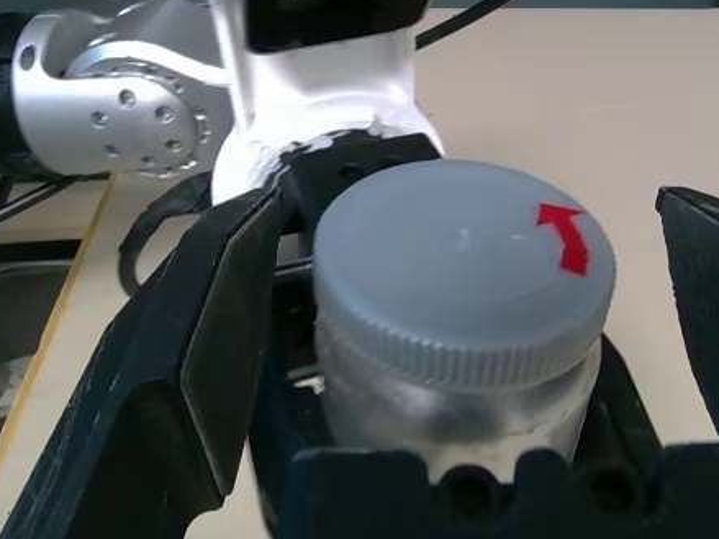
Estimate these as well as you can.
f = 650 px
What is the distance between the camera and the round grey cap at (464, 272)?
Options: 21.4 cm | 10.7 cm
10.7 cm

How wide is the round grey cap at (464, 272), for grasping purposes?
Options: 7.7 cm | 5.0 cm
5.0 cm

